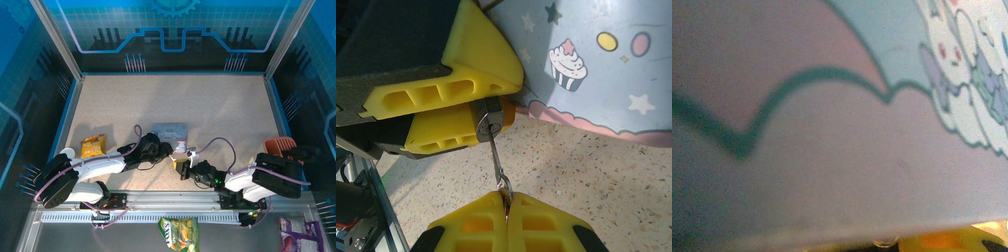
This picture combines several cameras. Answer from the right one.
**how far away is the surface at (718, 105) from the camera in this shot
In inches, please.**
1.4 inches.

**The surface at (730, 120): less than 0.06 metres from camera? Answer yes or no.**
Yes.

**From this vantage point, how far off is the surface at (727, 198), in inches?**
1.3 inches.

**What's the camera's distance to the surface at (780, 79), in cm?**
4.2 centimetres.

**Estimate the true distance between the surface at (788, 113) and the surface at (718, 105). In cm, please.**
1.1 centimetres.

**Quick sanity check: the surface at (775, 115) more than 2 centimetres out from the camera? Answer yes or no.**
Yes.

